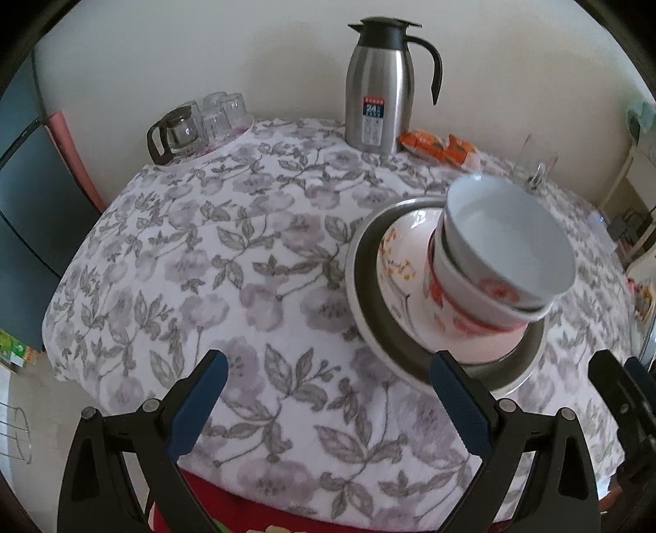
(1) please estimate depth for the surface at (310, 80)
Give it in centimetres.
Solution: Close to 45.8 centimetres.
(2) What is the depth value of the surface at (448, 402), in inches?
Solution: Depth: 3.4 inches.
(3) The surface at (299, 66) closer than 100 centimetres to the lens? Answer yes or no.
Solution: Yes
